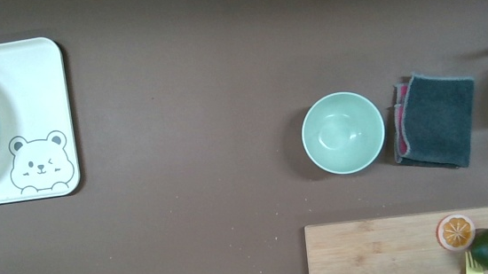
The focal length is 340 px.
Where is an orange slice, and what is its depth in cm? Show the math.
Position in the image: (456, 229)
Opposite edges: (436, 232), (475, 232)
Span in the image = 475 - 436 = 39 px
Physical span: about 5.9 cm
Depth = focal length * physical span / span in the image = 340 * 5.9 / 39 = 51.4 cm
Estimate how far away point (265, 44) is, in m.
0.559
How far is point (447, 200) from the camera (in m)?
0.550
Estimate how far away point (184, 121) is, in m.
0.573
